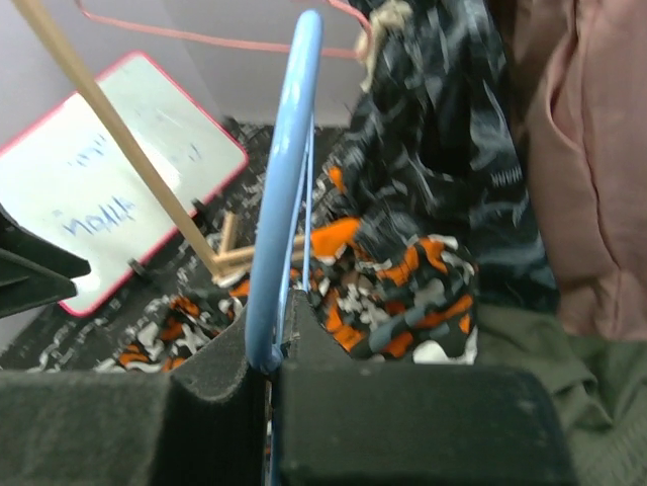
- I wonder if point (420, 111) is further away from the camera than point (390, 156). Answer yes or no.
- No
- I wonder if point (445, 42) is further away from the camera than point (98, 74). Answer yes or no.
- No
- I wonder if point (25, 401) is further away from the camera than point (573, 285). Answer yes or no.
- No
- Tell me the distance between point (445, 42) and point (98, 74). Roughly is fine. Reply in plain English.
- Roughly 79 centimetres.
